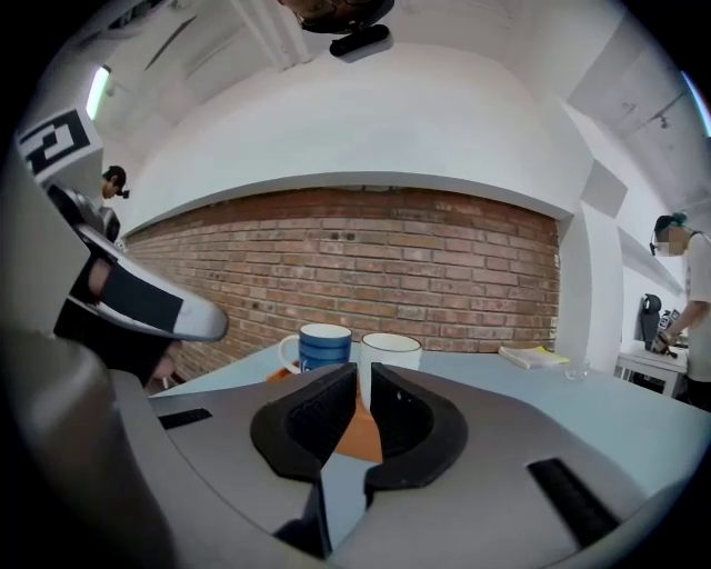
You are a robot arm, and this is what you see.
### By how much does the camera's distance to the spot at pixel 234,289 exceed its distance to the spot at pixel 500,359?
0.263 m

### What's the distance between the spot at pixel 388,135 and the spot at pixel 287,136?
0.496 m

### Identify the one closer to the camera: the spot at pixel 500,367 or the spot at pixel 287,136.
The spot at pixel 500,367

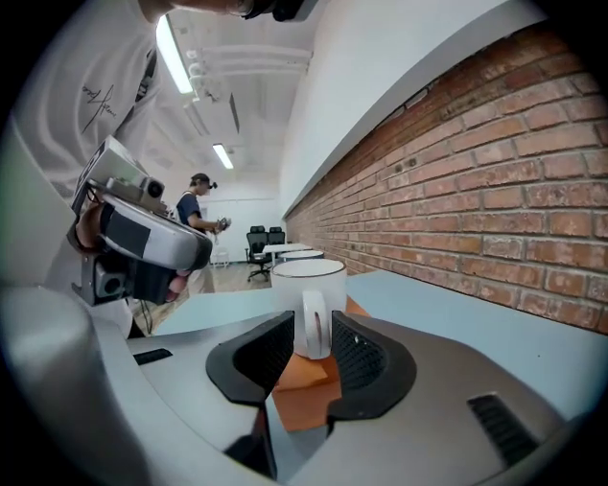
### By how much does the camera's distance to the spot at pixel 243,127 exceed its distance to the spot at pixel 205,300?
1.872 m

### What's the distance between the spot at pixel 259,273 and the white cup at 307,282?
3.597 m

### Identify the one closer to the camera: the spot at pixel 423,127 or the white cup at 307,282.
The white cup at 307,282

